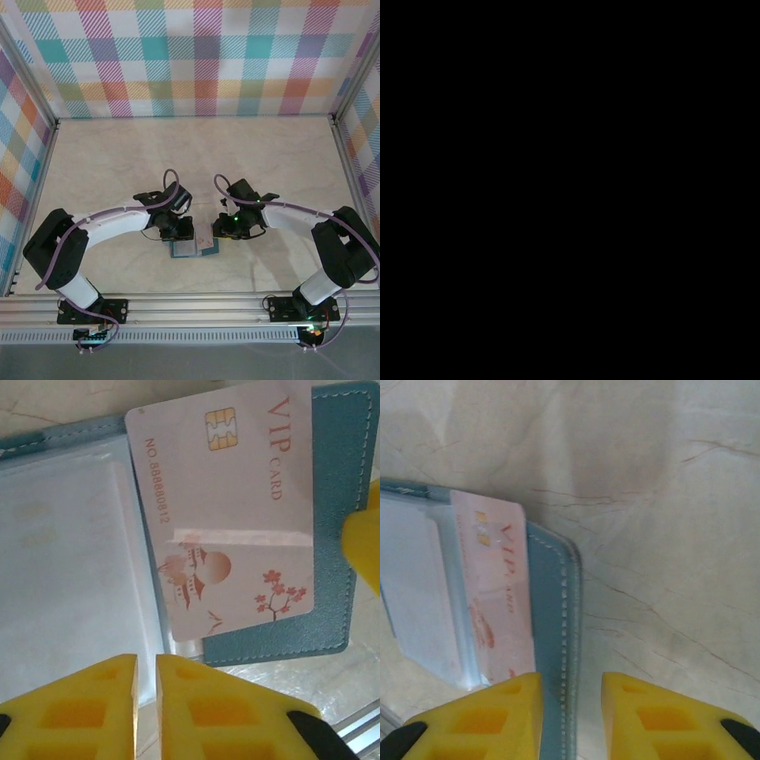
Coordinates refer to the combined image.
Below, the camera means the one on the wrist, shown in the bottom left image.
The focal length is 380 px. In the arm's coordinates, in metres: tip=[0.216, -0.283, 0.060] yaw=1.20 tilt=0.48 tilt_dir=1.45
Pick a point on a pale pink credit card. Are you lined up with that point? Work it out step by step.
Pale pink credit card: at (236, 510)
Going straight down, the gripper lands at: (100, 610)
Offset right in the picture: about 0.042 m
Offset up in the picture: about 0.030 m
Picture right, in the arm's axes = (cos(yaw), sin(yaw)) = (cos(1.20), sin(1.20)) = (0.362, 0.932)
Picture up, in the arm's axes = (-sin(yaw), cos(yaw)) = (-0.932, 0.362)
Move = offset right * picture right + offset up * picture up = 0.042 * (0.362, 0.932) + 0.030 * (-0.932, 0.362) = (-0.013, 0.050) m
Target = tip + move = (0.216, -0.283) + (-0.013, 0.050) = (0.203, -0.233) m
Length of the move = sqrt((-0.013)^2 + 0.050^2) = 0.052 m
Lined up (within 0.02 m)? 0.052 >= 0.02, so no
